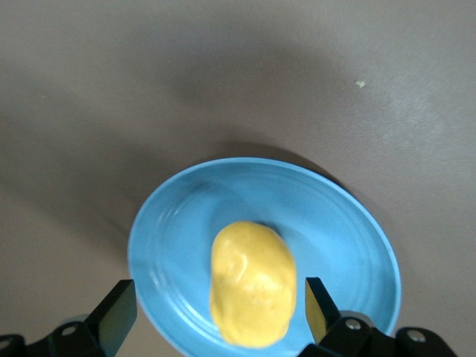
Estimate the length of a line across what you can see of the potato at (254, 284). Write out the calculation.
Real size: about 5.5 cm
Opposite edges: (211, 283), (296, 286)
Apparent size = sqrt((296 - 211)^2 + (286 - 283)^2) = 85 px
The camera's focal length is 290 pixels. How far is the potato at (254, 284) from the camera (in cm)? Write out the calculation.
Depth = focal length * real size / apparent size = 290 * 5.5 / 85 = 18.8 cm
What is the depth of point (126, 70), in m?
0.20
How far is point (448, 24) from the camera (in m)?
0.15
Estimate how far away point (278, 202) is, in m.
0.20
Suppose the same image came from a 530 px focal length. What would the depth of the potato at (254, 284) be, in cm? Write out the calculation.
Depth = focal length * real size / apparent size = 530 * 5.5 / 85 = 34.3 cm
